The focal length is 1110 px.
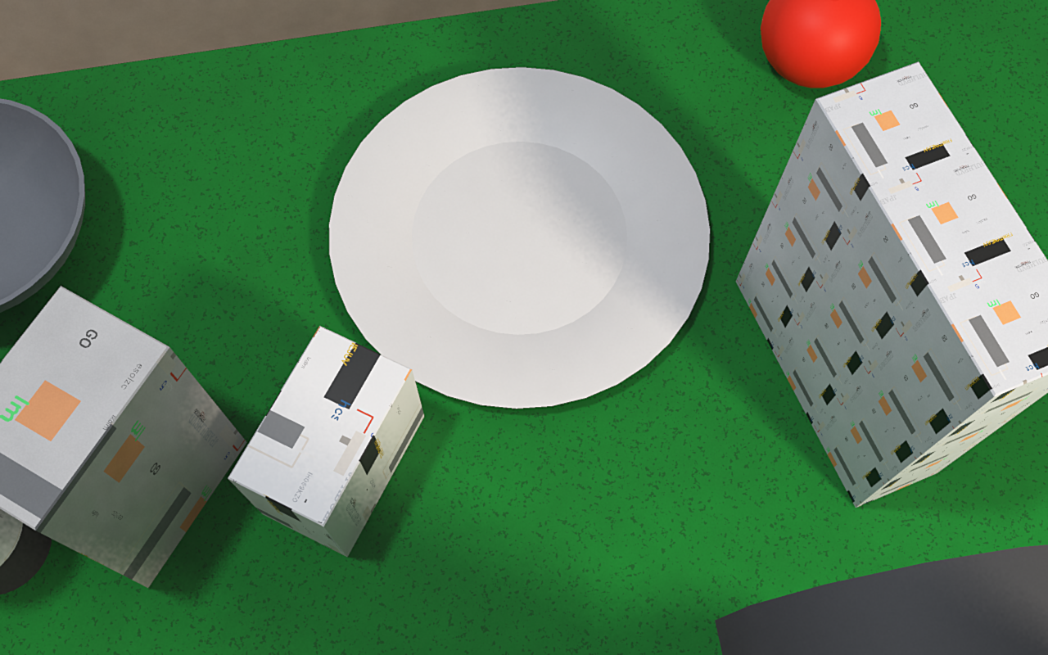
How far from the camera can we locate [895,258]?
0.485 metres

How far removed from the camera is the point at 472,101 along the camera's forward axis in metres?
0.722

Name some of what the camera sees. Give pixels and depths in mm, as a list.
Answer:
- plate (519,237): 693 mm

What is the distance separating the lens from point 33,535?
0.602 meters

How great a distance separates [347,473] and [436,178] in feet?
0.755

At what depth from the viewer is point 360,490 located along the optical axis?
585 mm

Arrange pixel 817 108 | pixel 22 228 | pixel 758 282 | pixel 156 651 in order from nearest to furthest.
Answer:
pixel 817 108 → pixel 156 651 → pixel 758 282 → pixel 22 228

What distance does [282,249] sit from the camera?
694mm

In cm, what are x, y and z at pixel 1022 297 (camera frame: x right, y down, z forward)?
(20.9, -1.3, 46.4)

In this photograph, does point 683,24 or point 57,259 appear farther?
point 683,24

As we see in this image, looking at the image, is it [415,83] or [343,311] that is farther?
[415,83]

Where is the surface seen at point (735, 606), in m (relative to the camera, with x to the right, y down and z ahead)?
(0.117, 0.154, 0.613)

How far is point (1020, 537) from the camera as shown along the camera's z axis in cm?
62.8

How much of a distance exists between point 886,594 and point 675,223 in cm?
47.0

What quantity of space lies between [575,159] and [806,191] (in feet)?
0.671

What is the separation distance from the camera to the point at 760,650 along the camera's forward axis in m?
0.252

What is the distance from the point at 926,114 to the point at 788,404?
8.43 inches

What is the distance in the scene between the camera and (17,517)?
473 mm
